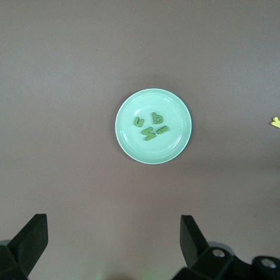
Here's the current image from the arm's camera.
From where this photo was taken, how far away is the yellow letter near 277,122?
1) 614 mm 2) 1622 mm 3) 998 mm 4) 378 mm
1
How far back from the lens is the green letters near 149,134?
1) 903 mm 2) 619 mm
2
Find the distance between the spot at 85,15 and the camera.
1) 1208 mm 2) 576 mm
2
